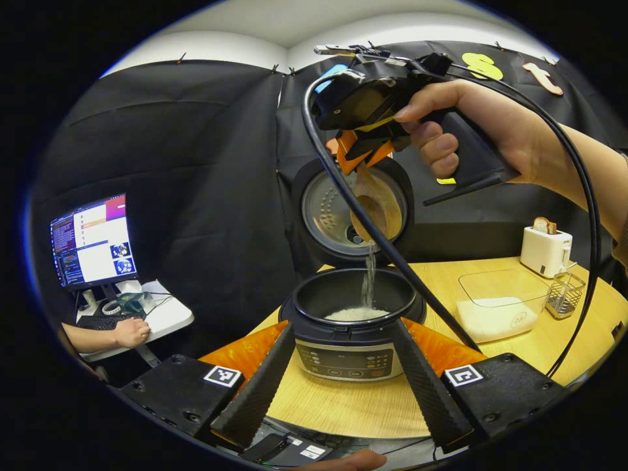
Is the raised lid at (324,216) further away from the camera than the open rice cooker at (350,328)? Yes
Is the point at (356,335) further away from the camera than the point at (299,196)? No
Is the point at (188,181) further away from the camera than the point at (323,328)? Yes
